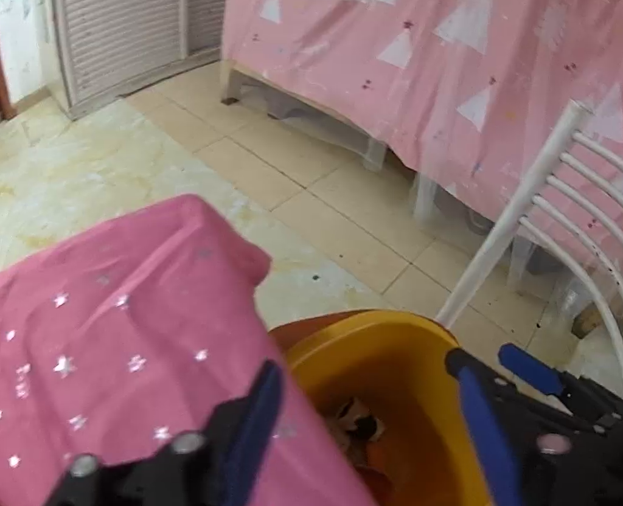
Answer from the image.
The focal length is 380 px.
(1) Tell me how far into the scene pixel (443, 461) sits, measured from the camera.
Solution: I'd say 0.386 metres.
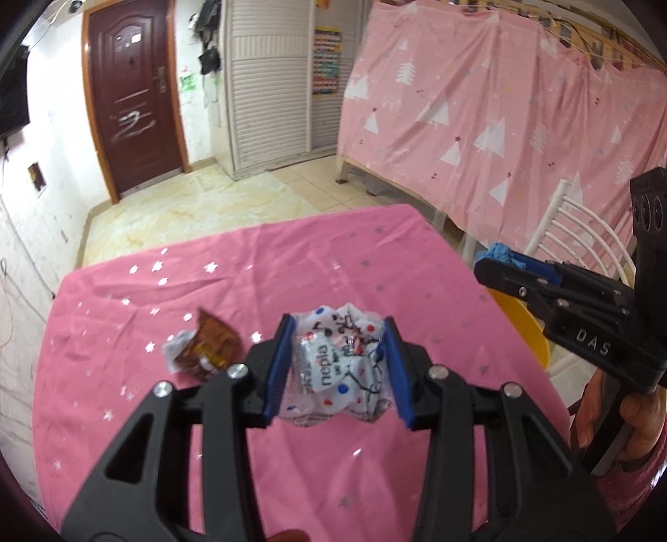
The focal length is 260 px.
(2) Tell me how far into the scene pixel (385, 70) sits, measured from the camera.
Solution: I'd say 1.297 metres.
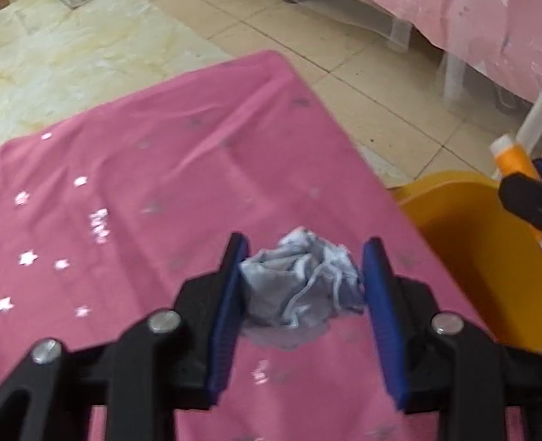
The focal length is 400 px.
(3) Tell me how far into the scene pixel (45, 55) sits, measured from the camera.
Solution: I'd say 1.507 metres.
